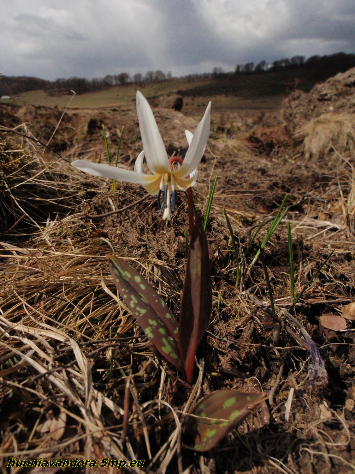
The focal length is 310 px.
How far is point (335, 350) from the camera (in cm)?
19.0
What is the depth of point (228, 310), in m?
0.20
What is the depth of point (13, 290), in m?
0.19
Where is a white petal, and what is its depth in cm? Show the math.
Position in the image: (151, 138)
Endpoints: (138, 90), (161, 173)
Span in pixels = √((161 - 138)² + (173 - 90)²) = 86 px
Real span ≈ 3.6 cm
Distance from the camera = focal length × real span / span in pixels = 310 × 3.6 / 86 = 13.0 cm
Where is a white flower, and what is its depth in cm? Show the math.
Position in the image: (156, 157)
Endpoints: (74, 167), (206, 143)
Span in pixels = √((206 - 74)² + (167 - 143)²) = 134 px
Real span ≈ 5.8 cm
Distance from the camera = focal length × real span / span in pixels = 310 × 5.8 / 134 = 13.4 cm
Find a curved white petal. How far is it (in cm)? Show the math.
Position in the image: (113, 172)
Endpoints: (71, 163), (159, 178)
Span in pixels = √((159 - 71)² + (178 - 163)²) = 89 px
Real span ≈ 3.8 cm
Distance from the camera = focal length × real span / span in pixels = 310 × 3.8 / 89 = 13.2 cm
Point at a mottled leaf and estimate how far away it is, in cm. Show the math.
Position in the image: (195, 297)
Endpoints: (188, 381), (199, 214)
Span in pixels = √((199 - 188)² + (381 - 214)²) = 167 px
Real span ≈ 8.1 cm
Distance from the camera = focal length × real span / span in pixels = 310 × 8.1 / 167 = 15.0 cm
